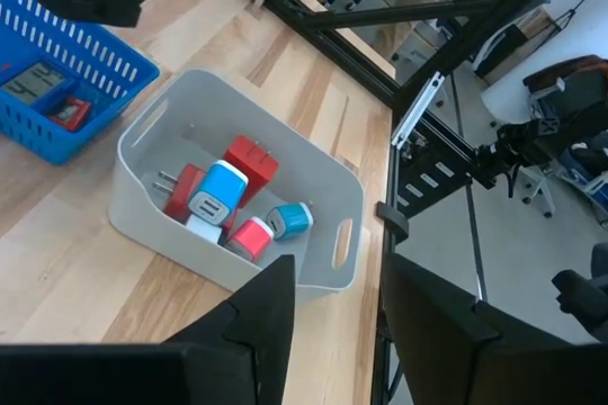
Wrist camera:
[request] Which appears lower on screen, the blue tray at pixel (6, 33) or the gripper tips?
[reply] In the picture, the gripper tips appear lower than the blue tray at pixel (6, 33).
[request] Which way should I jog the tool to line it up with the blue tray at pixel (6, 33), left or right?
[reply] I'm going with left.
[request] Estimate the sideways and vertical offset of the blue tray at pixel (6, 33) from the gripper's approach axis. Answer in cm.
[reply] Go 26.9 centimeters left and 8.9 centimeters up.
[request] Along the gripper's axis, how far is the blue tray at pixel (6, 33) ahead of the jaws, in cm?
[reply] Something like 24.1 centimeters.
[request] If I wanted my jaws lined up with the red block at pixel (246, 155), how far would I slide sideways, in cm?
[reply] My estimate is 6.8 centimeters left.
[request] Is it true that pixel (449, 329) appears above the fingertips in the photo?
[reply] No.
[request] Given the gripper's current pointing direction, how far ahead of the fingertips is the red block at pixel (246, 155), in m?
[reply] The red block at pixel (246, 155): 0.222 meters.
